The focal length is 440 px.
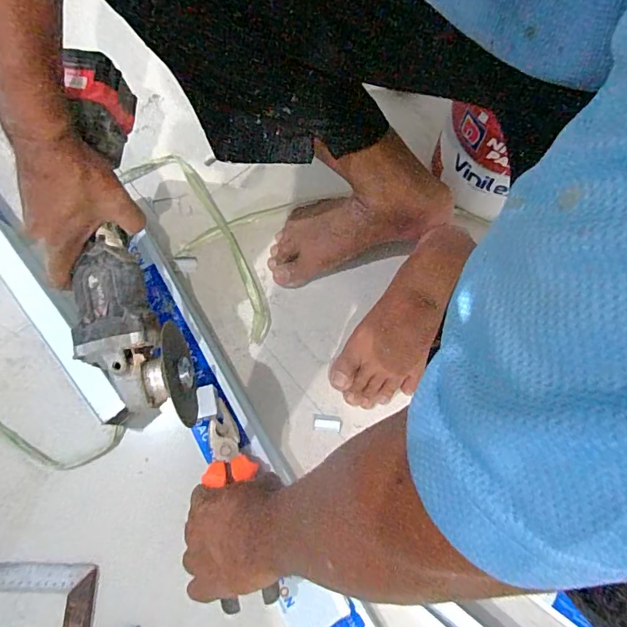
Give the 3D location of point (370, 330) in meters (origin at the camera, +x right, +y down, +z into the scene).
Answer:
(0.069, 0.021, 0.539)

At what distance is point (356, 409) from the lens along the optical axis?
55.8cm

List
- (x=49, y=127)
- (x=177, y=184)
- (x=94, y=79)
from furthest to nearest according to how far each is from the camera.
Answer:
1. (x=177, y=184)
2. (x=94, y=79)
3. (x=49, y=127)

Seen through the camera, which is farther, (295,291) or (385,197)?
(295,291)

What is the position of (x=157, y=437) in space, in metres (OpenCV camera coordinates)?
(-0.195, 0.155, 0.554)

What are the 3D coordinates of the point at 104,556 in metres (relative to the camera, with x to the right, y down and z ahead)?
(-0.241, 0.280, 0.511)

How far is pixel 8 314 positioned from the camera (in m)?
0.60

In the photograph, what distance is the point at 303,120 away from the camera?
1.524 feet

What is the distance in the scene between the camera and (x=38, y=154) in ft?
1.20

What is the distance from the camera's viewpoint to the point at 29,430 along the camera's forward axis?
556 mm

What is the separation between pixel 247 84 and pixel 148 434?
0.42 metres

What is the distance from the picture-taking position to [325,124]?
464mm

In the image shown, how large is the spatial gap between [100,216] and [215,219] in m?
0.24

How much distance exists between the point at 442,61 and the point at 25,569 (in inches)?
27.02

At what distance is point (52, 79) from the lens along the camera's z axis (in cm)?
34.8

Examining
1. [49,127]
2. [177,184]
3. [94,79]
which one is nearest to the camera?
[49,127]

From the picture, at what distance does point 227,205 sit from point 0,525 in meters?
0.50

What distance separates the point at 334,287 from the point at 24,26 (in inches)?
16.15

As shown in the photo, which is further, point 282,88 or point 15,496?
point 15,496

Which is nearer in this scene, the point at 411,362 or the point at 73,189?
the point at 73,189

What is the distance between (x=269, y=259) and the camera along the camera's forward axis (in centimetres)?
61.7

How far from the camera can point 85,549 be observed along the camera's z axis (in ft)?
1.67

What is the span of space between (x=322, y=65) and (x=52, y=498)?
567 millimetres
